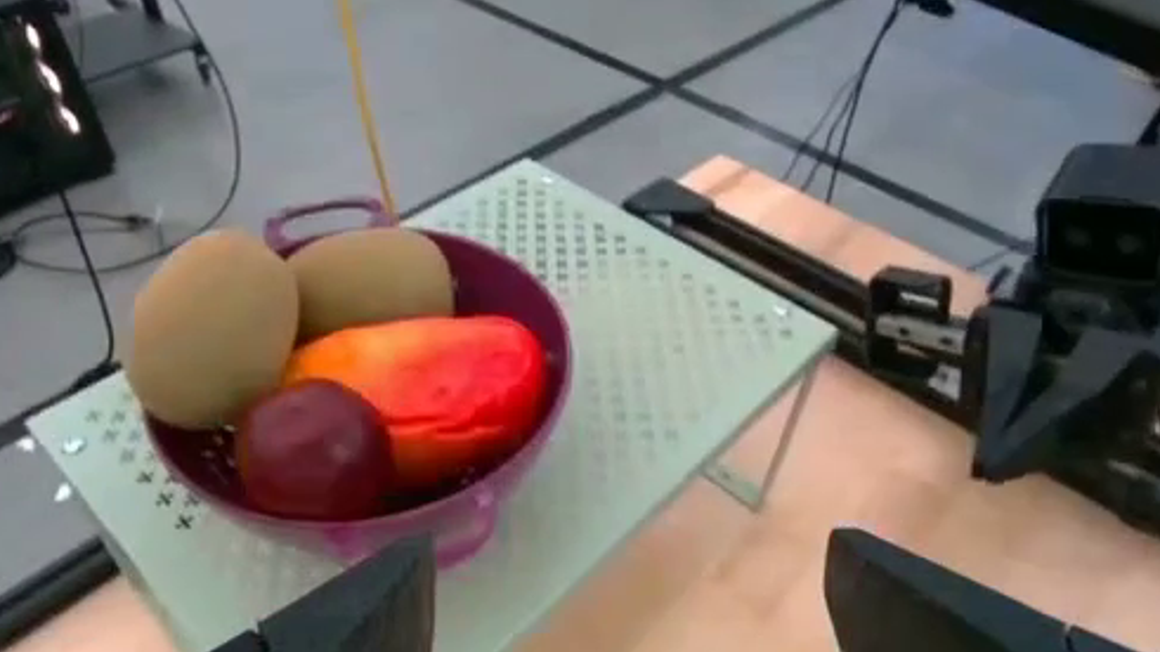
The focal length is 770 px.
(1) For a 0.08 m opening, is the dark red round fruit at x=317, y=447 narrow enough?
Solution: Yes.
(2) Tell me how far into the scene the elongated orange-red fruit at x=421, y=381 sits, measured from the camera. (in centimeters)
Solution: Somewhere near 26.6 cm.
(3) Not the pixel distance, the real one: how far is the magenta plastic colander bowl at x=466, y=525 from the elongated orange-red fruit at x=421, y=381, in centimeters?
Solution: They're about 5.4 cm apart.
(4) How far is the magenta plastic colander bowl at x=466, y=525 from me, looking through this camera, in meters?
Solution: The camera is 0.247 m from the magenta plastic colander bowl at x=466, y=525.
